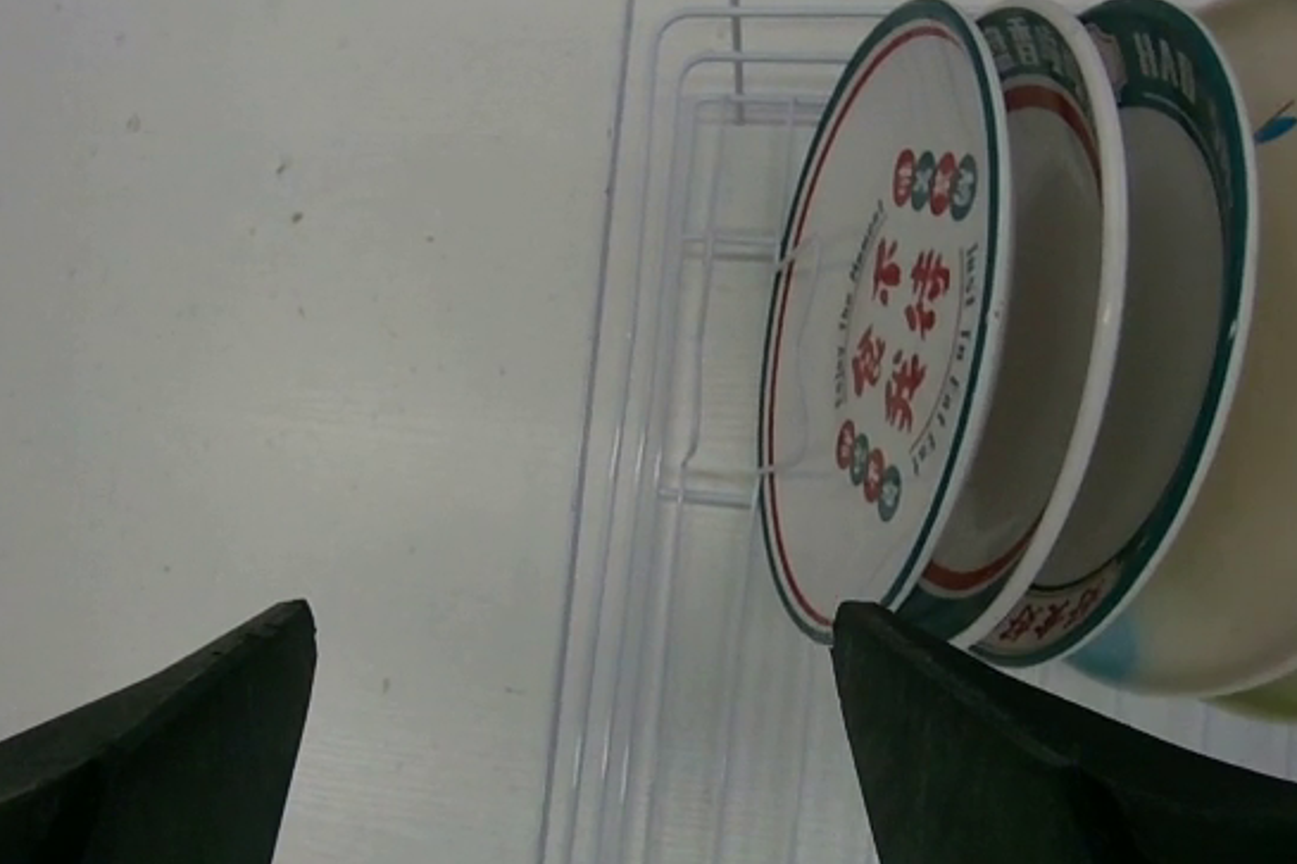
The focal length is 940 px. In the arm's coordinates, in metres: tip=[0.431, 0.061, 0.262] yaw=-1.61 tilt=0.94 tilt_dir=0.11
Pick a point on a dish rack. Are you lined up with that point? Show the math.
Dish rack: at (608, 498)
Where the gripper would land if it went straight down: (696, 584)
Gap right in the image ≈ -0.039 m
Gap up in the image ≈ 0.039 m
Image right, in the arm's axes = (cos(yaw), sin(yaw)) = (cos(-1.61), sin(-1.61)) = (-0.039, -0.999)
Image up, in the arm's axes = (-sin(yaw), cos(yaw)) = (0.999, -0.039)
Move = gap right · image right + gap up · image up = -0.039 · (-0.039, -0.999) + 0.039 · (0.999, -0.039) = (0.040, 0.037) m
Target = tip + move = (0.431, 0.061) + (0.040, 0.037) = (0.471, 0.098) m
Length of the move = √(0.040² + 0.037²) = 0.054 m
Lined up (within 0.02 m)? 0.054 ≥ 0.02, so no
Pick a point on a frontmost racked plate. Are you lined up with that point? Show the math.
Frontmost racked plate: at (879, 355)
Where the gripper would land if it went straight down: (696, 584)
Gap right in the image ≈ 0.068 m
Gap up in the image ≈ 0.077 m
Image right, in the arm's axes = (cos(yaw), sin(yaw)) = (cos(-1.61), sin(-1.61)) = (-0.039, -0.999)
Image up, in the arm's axes = (-sin(yaw), cos(yaw)) = (0.999, -0.039)
Move = gap right · image right + gap up · image up = 0.068 · (-0.039, -0.999) + 0.077 · (0.999, -0.039) = (0.074, -0.071) m
Target = tip + move = (0.431, 0.061) + (0.074, -0.071) = (0.505, -0.010) m
Length of the move = √(0.074² + (-0.071)²) = 0.103 m
Lined up (within 0.02 m)? 0.103 ≥ 0.02, so no
